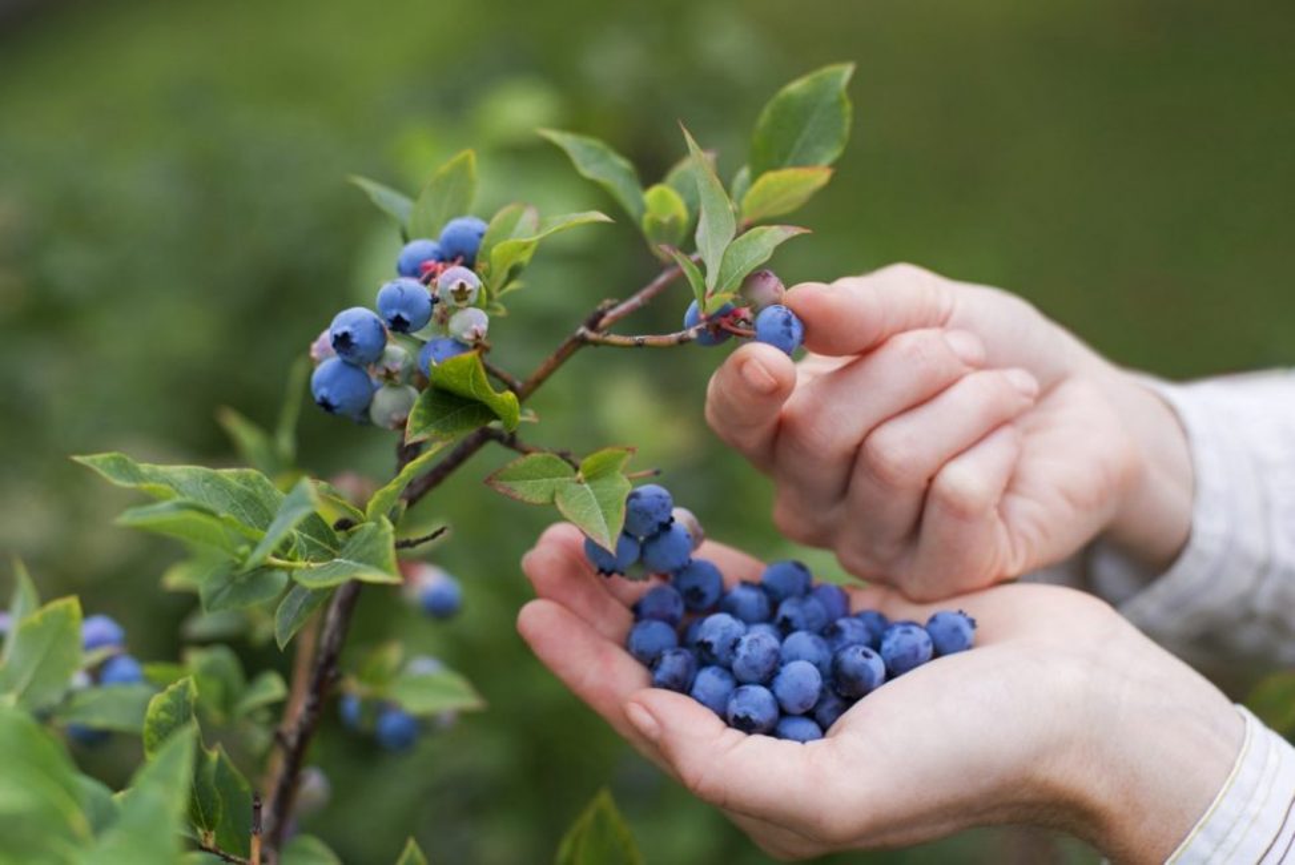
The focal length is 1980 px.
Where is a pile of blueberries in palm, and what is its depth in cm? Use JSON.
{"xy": [757, 631], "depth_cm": 53.3}
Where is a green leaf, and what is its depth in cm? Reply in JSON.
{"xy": [711, 213], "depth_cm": 48.0}
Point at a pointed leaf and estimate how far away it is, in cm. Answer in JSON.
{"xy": [804, 121], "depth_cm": 55.7}
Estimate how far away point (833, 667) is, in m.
0.536
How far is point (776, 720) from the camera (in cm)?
51.8
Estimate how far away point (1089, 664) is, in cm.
54.0
